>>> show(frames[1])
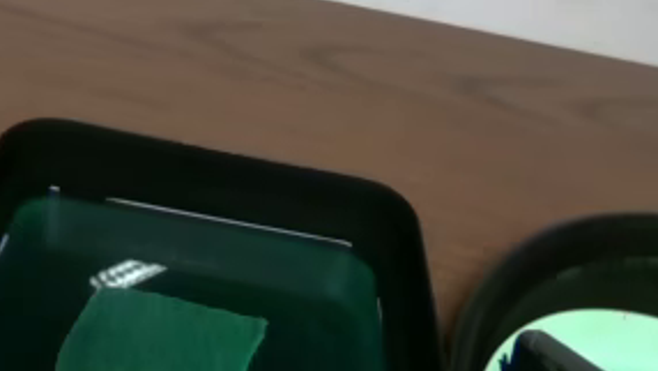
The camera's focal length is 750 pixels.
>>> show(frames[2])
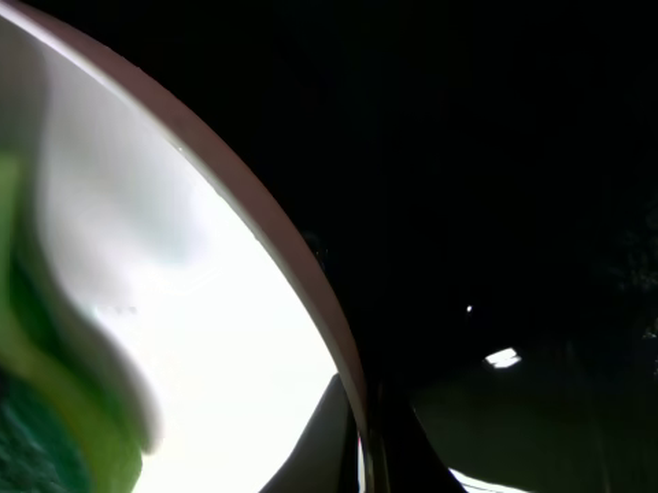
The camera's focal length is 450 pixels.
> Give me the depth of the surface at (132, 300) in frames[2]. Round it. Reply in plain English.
Estimated at 5 inches.
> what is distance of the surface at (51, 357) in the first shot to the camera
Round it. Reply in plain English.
Somewhere near 11 inches.
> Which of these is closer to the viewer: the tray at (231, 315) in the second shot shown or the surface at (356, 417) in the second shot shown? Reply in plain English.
It looks like the surface at (356, 417) in the second shot shown is nearer.
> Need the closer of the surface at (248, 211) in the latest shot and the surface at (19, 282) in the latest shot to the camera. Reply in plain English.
The surface at (248, 211) in the latest shot is the nearer one.
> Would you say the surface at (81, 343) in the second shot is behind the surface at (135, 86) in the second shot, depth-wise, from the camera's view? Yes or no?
yes
